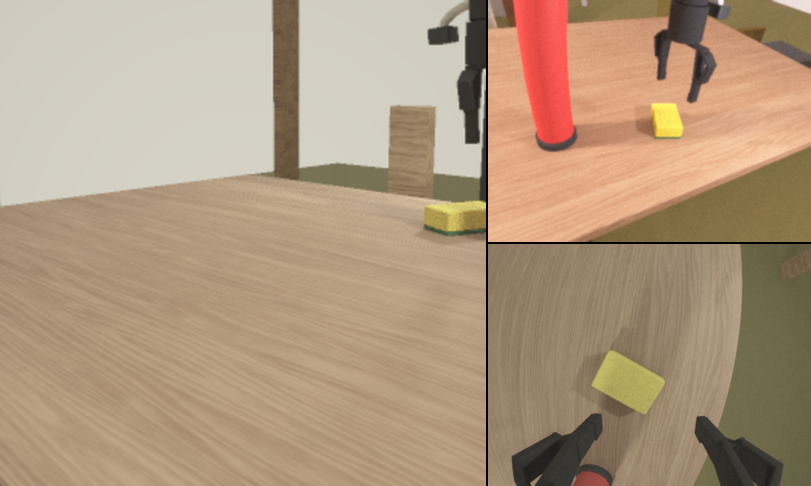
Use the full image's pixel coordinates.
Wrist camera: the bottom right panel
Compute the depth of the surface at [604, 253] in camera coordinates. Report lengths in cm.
~24.8 centimetres
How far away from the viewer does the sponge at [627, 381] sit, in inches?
~9.5 inches
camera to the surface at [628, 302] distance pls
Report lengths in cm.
~26.2 centimetres
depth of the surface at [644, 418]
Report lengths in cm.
~28.8 centimetres
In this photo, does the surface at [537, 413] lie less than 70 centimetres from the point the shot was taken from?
Yes
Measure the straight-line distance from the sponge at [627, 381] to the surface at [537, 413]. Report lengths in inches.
~9.2 inches
